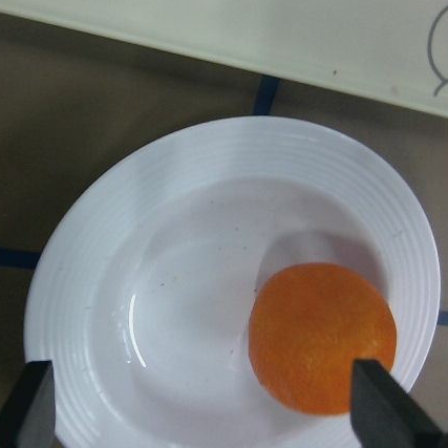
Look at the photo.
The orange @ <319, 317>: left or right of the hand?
right
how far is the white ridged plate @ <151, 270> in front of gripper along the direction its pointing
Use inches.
3.7in
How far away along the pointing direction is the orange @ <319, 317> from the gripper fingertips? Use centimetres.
5.9cm
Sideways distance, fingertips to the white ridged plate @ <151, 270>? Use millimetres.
18mm to the left
